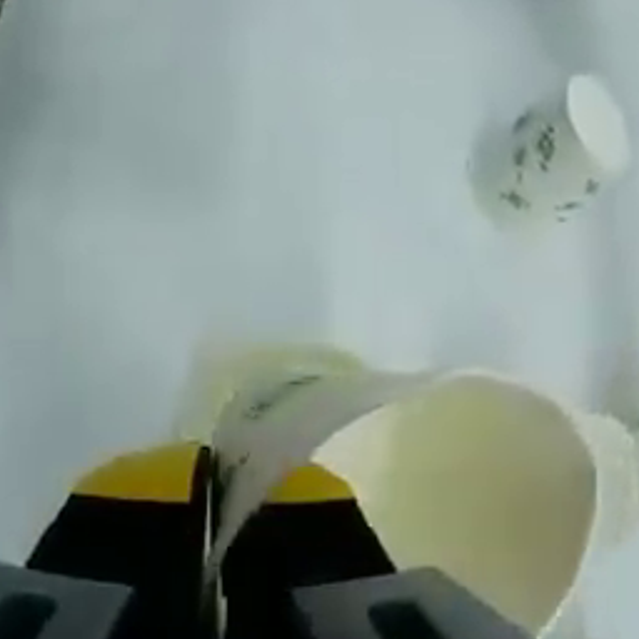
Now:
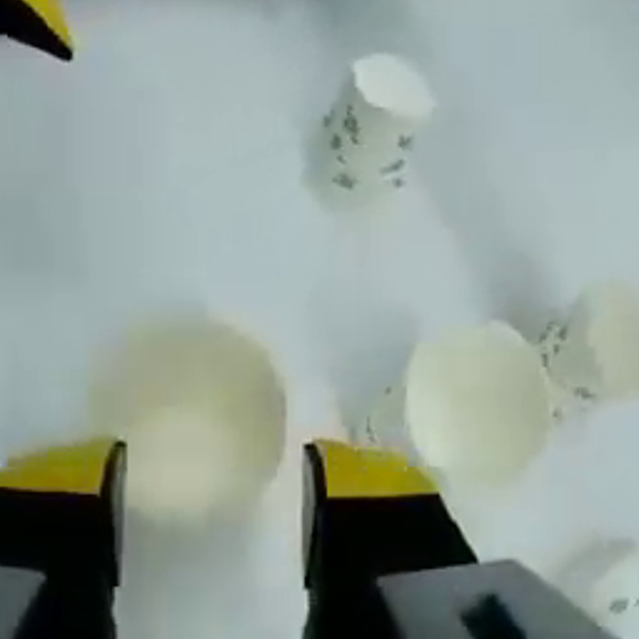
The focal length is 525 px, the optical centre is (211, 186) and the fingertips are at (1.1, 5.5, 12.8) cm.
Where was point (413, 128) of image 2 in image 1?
[602, 176]
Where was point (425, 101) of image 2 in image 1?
[622, 151]
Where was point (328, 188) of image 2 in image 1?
[492, 201]
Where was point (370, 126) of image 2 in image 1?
[563, 156]
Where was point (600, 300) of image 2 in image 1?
out of view
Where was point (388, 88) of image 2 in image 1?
[592, 122]
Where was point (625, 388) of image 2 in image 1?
out of view
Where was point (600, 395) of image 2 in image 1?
out of view
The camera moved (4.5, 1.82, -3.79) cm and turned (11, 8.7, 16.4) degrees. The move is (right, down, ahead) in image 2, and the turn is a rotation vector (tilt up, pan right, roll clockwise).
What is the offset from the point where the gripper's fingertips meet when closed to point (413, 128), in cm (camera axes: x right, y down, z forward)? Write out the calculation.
In image 1: (602, 176)
Lens distortion: too large to triangulate
Depth by eye ≈ 27.1 cm
Right of the camera ≈ 11.0 cm
Down from the camera ≈ -3.2 cm
From the fingertips = (right, down, depth) - fingertips = (11.0, -3.2, 27.1) - (1.1, 5.5, 12.8) = (9.9, -8.7, 14.3) cm
Between the fingers? no
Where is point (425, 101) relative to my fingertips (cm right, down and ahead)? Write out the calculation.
In image 1: (622, 151)
Lens distortion: too large to triangulate
Depth by eye ≈ 27.2 cm
Right of the camera ≈ 11.9 cm
Down from the camera ≈ -4.8 cm
From the fingertips = (right, down, depth) - fingertips = (11.9, -4.8, 27.2) - (1.1, 5.5, 12.8) = (10.8, -10.3, 14.4) cm
Between the fingers? no
